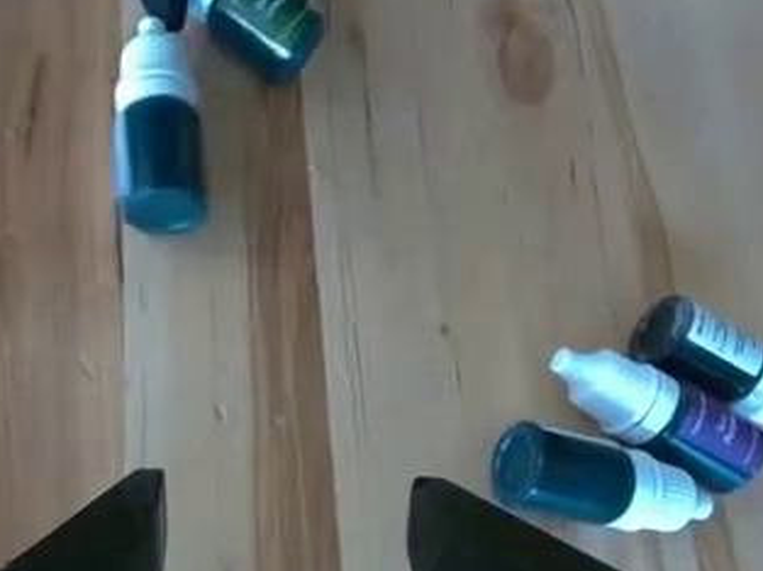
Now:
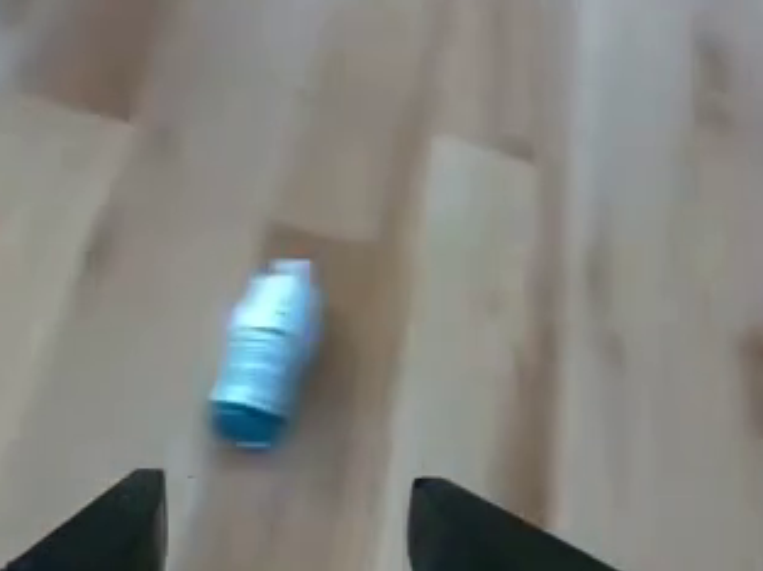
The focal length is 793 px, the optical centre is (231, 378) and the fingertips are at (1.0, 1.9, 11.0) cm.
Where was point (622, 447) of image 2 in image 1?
[377, 139]
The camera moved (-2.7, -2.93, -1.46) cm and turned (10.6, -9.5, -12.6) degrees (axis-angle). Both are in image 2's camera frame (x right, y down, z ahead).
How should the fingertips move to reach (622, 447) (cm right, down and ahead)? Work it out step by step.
Match in image 1: (377, 139)
Lens distortion: small
With the camera's turn undone = (377, 139) rotated by (-10.6, 9.5, 12.6) degrees = (545, 336)
Disparity in y = 336 - 447 = -111 px
Pixels from centre = 336 - 378 = -42 px
Depth = (focal length · move down - pixels from centre · move ahead) / disparity = (793 · (-2.93) - (-42) · (-1.46)) / (-111) = (-2323.49 - 61.32) / (-111) = -2384.81 / (-111) = 21.5 cm
Right of the camera ≈ 10.8 cm
Down from the camera ≈ 1.9 cm
From the fingertips = (right, down, depth) - fingertips = (10.8, 1.9, 21.5) - (1.0, 1.9, 11.0) = (9.8, 0.0, 10.5) cm
If I closed now, would that point be between the fingertips? no
